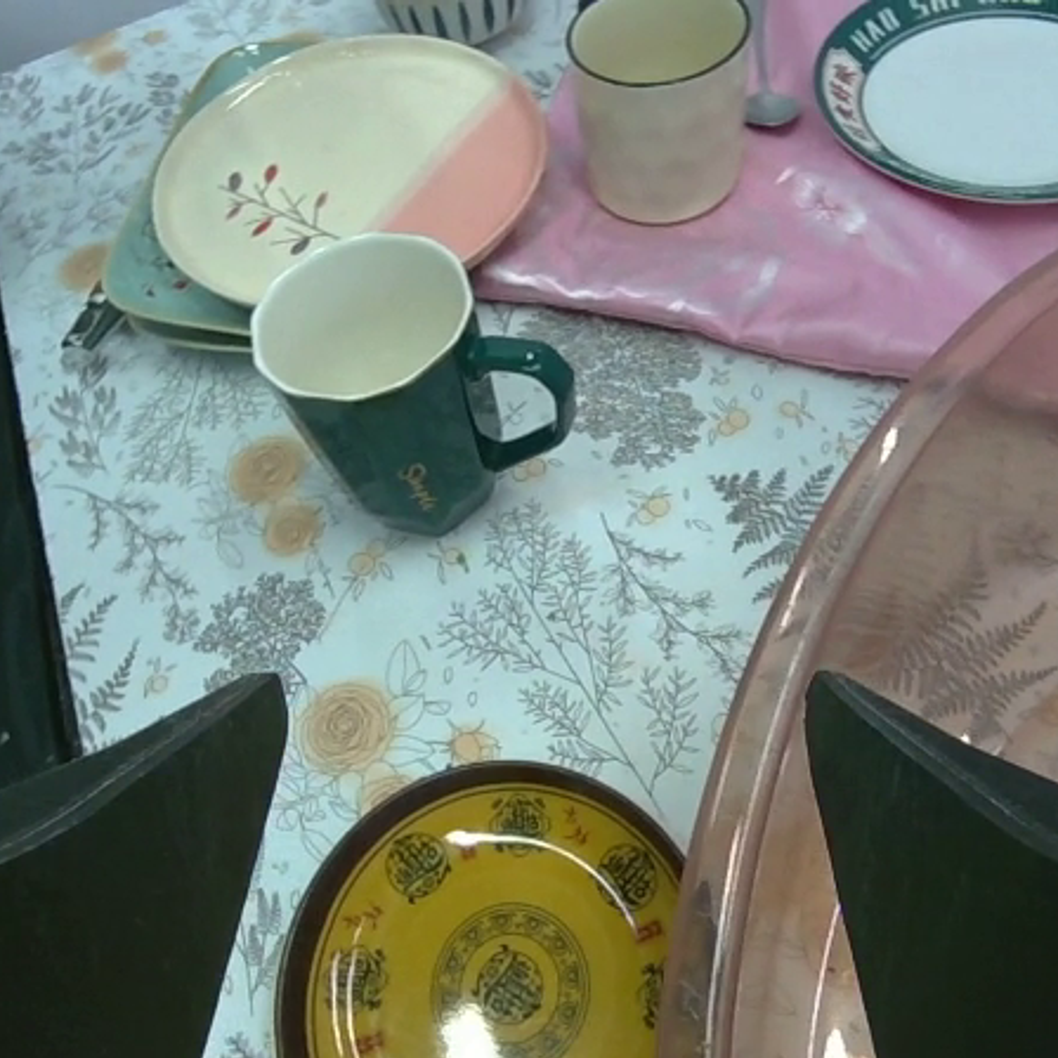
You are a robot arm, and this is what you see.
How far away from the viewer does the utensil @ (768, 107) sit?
The z-distance from the camera to the utensil @ (768, 107) is 51.5 cm.
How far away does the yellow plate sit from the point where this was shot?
The distance from the camera to the yellow plate is 32.0 cm.
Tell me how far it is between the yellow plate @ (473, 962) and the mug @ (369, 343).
The distance separating the yellow plate @ (473, 962) and the mug @ (369, 343) is roughly 22.5 cm.
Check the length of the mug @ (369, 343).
The length of the mug @ (369, 343) is about 11.2 cm.
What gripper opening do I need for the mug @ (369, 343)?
The width of the mug @ (369, 343) is 7.9 cm.
